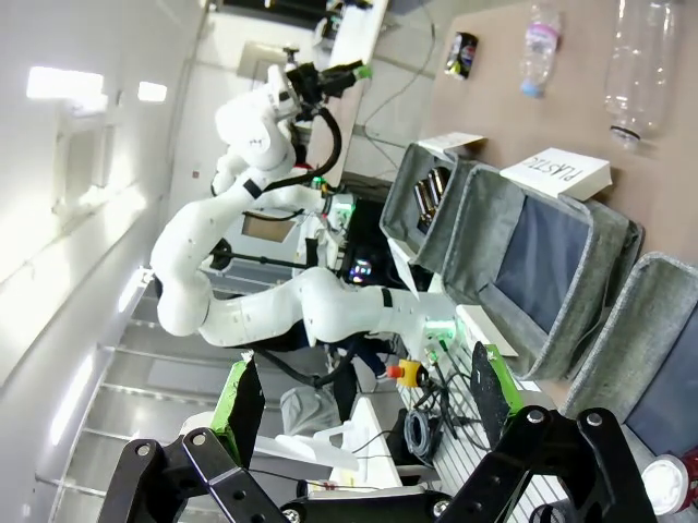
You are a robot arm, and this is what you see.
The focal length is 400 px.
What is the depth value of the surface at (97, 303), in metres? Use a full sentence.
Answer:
The camera is separated from the surface at (97, 303) by 3.06m.
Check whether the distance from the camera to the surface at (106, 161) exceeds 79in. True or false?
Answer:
true
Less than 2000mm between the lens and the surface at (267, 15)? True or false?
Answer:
false
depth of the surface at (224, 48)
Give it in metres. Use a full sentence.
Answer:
The distance between the lens and the surface at (224, 48) is 4.67m.
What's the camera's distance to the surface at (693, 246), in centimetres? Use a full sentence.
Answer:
The camera sees the surface at (693, 246) at a depth of 31cm.
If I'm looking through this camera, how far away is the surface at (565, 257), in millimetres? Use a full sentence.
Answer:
In camera coordinates, the surface at (565, 257) has a depth of 497mm.
